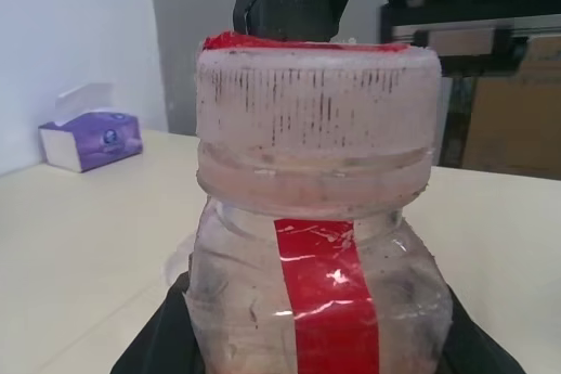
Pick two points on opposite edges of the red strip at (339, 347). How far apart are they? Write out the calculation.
Real span ≈ 1.1 cm
Opposite edges: (297, 352), (378, 343)
Span in the image = √((378 − 297)² + (352 − 343)²) = 81 px
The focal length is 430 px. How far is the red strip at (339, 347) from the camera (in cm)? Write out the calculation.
Distance = focal length × real span / span in the image = 430 × 1.1 / 81 = 5.8 cm
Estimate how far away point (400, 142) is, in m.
0.06
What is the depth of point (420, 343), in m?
0.06
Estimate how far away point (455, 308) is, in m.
0.07
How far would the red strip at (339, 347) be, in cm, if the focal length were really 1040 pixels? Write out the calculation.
Distance = focal length × real span / span in the image = 1040 × 1.1 / 81 = 14.1 cm
